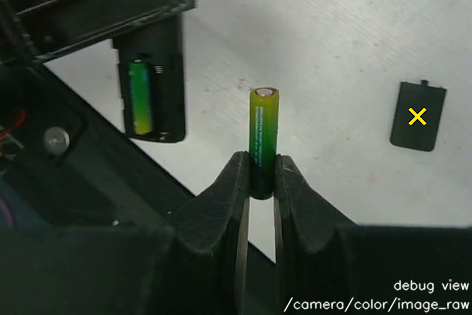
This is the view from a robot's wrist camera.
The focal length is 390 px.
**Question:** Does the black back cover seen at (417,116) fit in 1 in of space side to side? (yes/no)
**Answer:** No.

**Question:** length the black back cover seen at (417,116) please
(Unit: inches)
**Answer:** 2.3 in.

